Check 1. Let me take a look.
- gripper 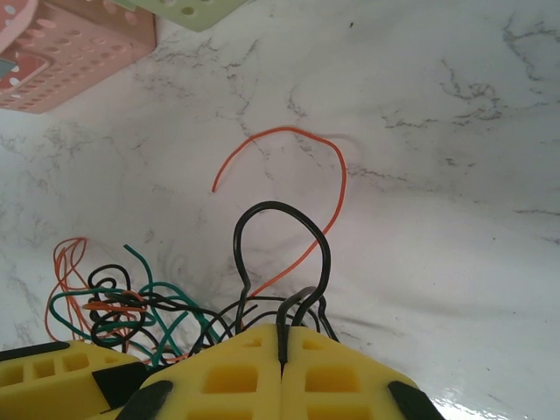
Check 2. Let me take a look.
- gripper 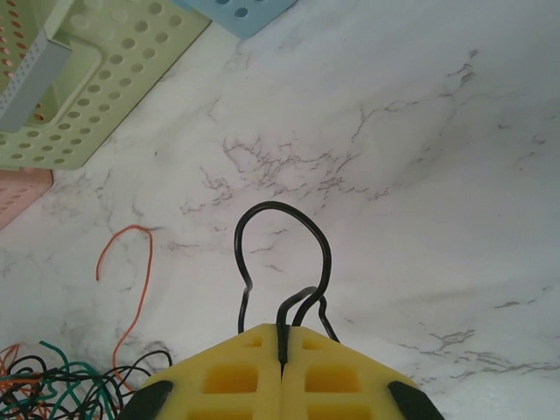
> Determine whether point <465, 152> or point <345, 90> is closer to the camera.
point <465, 152>
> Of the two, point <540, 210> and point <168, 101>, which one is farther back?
point <168, 101>
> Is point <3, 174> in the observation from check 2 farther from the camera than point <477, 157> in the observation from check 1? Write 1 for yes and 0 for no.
1
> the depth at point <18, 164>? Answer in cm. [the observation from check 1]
roughly 39.7 cm
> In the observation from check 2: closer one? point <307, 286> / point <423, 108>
point <423, 108>
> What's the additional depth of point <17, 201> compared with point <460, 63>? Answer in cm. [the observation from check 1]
roughly 25.7 cm
